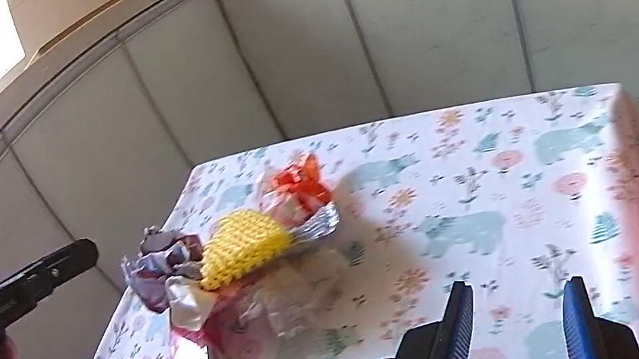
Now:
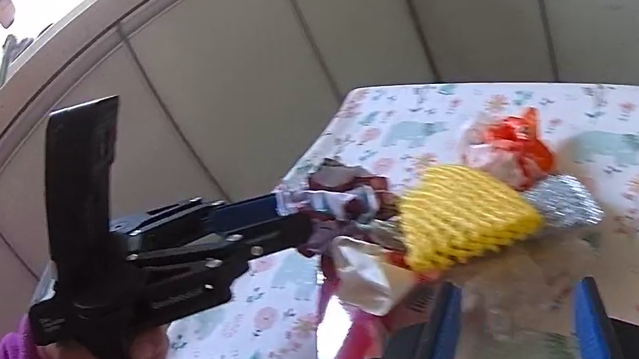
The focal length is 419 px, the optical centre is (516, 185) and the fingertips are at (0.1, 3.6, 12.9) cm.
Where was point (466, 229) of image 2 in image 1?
[235, 253]
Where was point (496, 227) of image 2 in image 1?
[253, 247]
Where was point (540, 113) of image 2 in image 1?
[323, 158]
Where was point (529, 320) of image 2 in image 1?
[298, 318]
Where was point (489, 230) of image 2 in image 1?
[249, 250]
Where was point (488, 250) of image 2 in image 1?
[254, 266]
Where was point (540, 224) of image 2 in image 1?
[290, 240]
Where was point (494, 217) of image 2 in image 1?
[254, 240]
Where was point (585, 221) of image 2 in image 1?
[325, 233]
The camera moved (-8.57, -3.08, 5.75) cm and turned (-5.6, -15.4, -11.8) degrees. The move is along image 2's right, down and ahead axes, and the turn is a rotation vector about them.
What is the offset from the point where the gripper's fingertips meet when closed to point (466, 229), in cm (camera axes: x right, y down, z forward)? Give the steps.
Match in image 1: (235, 253)
Lens distortion: too large to triangulate
Depth: about 19.0 cm
Right of the camera = (x - centre x) * depth / focal length = (466 - 516) * 19.0 / 419 = -2.3 cm
Down from the camera = (y - centre y) * depth / focal length = (229 - 185) * 19.0 / 419 = 2.0 cm
Offset = (right, down, depth) - fingertips = (-2.3, 2.0, 19.0) - (0.1, 3.6, 12.9) = (-2.4, -1.6, 6.1) cm
Between the fingers? no
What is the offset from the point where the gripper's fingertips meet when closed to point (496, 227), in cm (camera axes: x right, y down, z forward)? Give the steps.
Match in image 1: (253, 247)
Lens distortion: too large to triangulate
Depth: about 19.0 cm
Right of the camera = (x - centre x) * depth / focal length = (496 - 516) * 19.0 / 419 = -0.9 cm
Down from the camera = (y - centre y) * depth / focal length = (227 - 185) * 19.0 / 419 = 1.9 cm
Offset = (right, down, depth) - fingertips = (-0.9, 1.9, 19.0) - (0.1, 3.6, 12.9) = (-1.0, -1.7, 6.1) cm
Between the fingers? no
